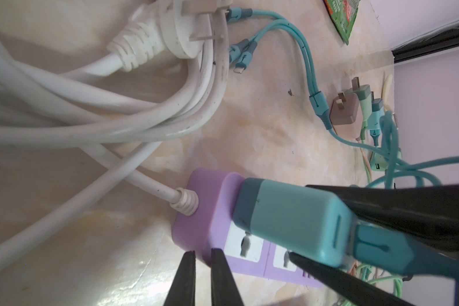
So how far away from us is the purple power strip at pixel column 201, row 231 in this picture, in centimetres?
About 9.9 cm.

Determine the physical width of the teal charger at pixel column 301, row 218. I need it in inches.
About 1.0 in.

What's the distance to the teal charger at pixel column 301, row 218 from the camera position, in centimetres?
About 7.9 cm.

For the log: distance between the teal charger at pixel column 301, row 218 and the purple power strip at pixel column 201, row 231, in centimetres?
About 4.7 cm.

